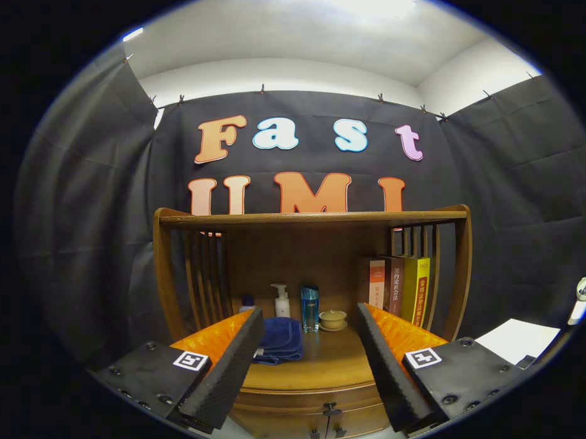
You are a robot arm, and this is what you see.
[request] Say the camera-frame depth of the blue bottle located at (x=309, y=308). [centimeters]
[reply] Looks like 56.9 cm.
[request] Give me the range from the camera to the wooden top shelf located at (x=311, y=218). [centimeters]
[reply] Approximately 30.0 cm.
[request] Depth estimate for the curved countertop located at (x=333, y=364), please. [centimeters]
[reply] 36.4 cm or so.
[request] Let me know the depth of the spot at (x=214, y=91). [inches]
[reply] Estimated at 44.0 in.
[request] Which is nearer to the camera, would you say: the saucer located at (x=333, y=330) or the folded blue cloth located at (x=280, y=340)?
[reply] The folded blue cloth.
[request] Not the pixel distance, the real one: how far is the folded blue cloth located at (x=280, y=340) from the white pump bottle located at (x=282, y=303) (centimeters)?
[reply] roughly 17.7 cm
